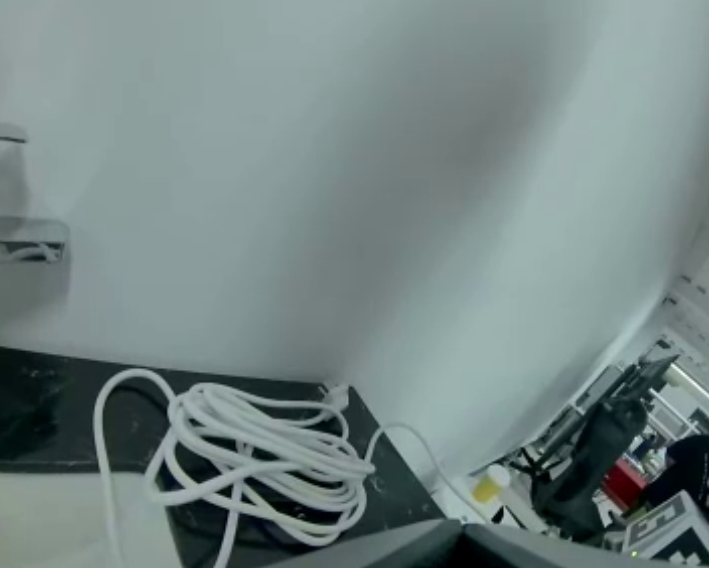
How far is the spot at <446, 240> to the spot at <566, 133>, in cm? About 41.9 centimetres
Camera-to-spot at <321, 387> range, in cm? About 63.0 centimetres
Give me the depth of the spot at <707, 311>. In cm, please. About 271.0 centimetres
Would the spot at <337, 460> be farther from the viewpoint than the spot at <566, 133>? No
